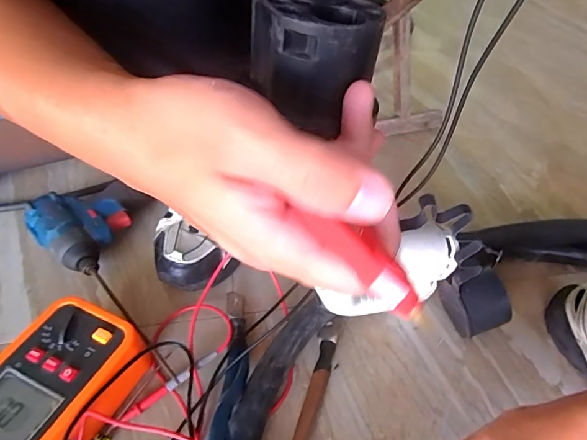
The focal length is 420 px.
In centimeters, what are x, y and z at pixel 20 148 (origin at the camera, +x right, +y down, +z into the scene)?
(-38.6, -10.0, 63.4)

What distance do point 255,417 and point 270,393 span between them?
0.03 metres

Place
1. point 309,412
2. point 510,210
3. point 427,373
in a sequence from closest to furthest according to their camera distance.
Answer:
point 309,412 < point 427,373 < point 510,210

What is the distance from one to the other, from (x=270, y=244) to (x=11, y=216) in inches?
22.87

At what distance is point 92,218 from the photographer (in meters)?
0.53

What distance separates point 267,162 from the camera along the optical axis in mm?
142

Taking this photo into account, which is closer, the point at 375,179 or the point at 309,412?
the point at 375,179

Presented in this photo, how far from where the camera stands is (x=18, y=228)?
58.6 centimetres

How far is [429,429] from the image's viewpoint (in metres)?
0.39

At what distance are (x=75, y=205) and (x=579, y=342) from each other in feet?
1.95

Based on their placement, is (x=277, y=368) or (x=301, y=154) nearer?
(x=301, y=154)

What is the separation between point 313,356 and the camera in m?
0.44

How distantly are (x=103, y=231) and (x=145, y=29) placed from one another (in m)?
0.30

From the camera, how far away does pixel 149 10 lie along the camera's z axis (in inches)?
11.23

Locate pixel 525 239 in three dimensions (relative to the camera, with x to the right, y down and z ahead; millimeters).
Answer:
(296, 26, 509)

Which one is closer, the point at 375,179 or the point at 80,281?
the point at 375,179

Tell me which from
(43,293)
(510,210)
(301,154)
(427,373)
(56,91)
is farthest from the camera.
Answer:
(510,210)

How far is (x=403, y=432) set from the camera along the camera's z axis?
0.39 metres

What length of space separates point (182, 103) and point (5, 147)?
1.938 ft

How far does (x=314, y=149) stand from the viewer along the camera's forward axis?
5.55 inches

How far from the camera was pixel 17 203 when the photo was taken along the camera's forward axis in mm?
609

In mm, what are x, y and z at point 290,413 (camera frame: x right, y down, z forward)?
(-1, 191, 404)

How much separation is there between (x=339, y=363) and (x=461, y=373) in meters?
0.13
